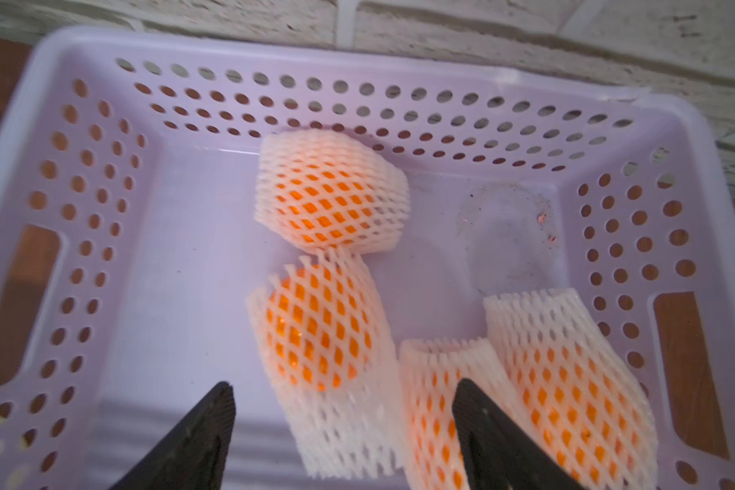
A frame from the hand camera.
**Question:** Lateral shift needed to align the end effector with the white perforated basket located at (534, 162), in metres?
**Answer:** 0.130 m to the right

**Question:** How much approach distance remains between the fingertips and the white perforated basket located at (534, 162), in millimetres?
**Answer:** 132 mm

